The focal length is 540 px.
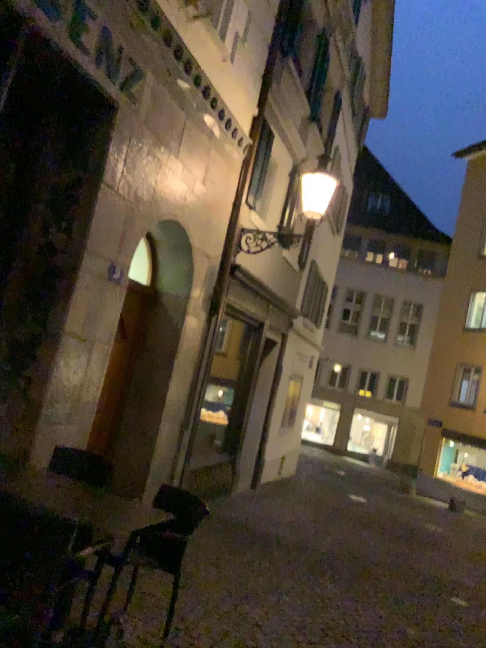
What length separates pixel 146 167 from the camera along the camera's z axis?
4.90 meters

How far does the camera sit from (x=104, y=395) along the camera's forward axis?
485 centimetres

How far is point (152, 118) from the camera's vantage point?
4824 mm

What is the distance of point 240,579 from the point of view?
4.49 meters

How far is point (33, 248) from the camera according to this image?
14.1 feet

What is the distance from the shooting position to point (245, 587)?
169 inches

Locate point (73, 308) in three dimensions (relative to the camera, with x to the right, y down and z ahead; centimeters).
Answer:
(-132, -6, 424)

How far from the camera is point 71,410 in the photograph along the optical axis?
4449 mm

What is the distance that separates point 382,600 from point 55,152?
4.55 metres

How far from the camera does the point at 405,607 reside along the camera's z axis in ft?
14.4

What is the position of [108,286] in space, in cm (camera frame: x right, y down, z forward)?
(-114, -27, 465)

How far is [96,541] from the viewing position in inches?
111

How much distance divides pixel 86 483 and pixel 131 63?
329 centimetres

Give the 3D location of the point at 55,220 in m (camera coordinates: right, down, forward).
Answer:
(-1.48, -0.77, 4.28)
